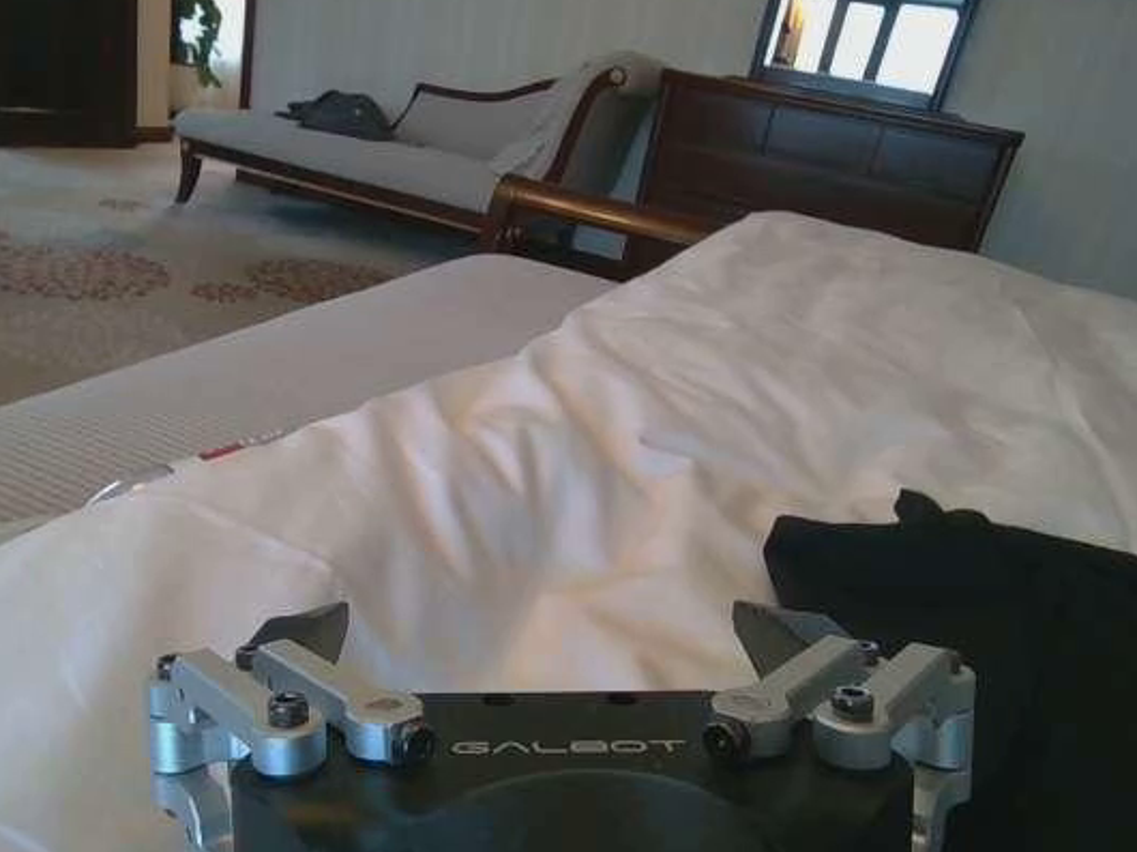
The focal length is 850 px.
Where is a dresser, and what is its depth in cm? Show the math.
Location: (743, 147)
Edges: (650, 138), (996, 200)
Span in pixels = sqrt((996 - 650)^2 + (200 - 138)^2) = 352 px
Actual span ≈ 108.8 cm
Depth = focal length * actual span / span in pixels = 850 * 108.8 / 352 = 262.7 cm
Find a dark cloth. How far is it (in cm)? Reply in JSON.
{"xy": [352, 114], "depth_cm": 342.7}
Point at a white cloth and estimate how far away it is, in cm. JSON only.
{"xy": [543, 520], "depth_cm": 38.4}
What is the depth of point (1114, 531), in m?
0.458
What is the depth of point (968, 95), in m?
2.850
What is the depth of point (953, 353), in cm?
75.3
